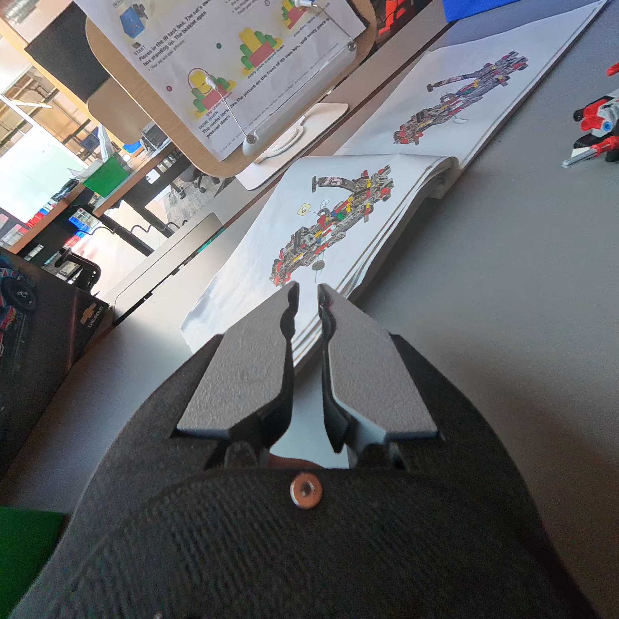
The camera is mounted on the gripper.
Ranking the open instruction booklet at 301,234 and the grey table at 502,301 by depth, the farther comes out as the open instruction booklet.
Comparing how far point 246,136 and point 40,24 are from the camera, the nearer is point 246,136.
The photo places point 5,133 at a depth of 165.0 in.
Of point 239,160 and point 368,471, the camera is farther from point 239,160.
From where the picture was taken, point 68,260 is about 71.7 in away.
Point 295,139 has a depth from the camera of 18.5 in.
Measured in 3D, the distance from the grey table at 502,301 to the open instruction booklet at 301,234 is 7.2 in.
